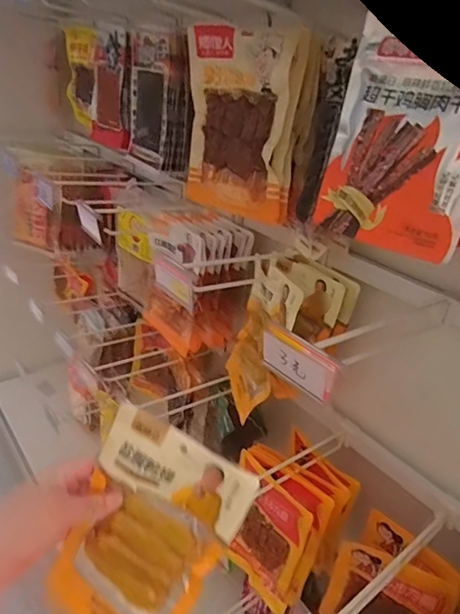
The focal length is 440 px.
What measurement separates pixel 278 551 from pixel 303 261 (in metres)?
0.449

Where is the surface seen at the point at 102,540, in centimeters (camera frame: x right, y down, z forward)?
(-12.9, 23.5, 44.9)

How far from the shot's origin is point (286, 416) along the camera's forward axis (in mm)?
818

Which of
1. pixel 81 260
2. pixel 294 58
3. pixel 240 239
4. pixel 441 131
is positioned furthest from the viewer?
pixel 81 260

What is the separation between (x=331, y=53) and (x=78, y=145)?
0.947 meters

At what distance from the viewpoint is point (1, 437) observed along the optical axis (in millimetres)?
1774

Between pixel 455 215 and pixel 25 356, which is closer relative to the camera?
pixel 455 215

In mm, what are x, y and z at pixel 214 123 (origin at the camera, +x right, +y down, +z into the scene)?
(-23, -274, 666)

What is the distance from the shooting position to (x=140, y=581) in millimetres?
437

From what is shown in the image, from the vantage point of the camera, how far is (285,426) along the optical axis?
81.7cm

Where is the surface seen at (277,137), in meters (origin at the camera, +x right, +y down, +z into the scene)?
(0.065, -0.232, 0.609)

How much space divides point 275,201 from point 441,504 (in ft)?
1.660

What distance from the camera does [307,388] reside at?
379 millimetres

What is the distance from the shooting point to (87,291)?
4.140 feet

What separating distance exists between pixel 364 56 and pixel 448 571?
62.0 centimetres

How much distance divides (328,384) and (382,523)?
40.2cm

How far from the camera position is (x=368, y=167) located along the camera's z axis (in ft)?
1.327

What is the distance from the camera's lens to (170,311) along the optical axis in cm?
86.3

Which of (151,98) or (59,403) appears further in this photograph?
(59,403)

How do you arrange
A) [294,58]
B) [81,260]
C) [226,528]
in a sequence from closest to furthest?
[226,528] → [294,58] → [81,260]

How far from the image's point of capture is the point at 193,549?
413 millimetres

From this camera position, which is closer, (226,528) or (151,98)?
(226,528)

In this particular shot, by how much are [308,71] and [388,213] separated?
285mm
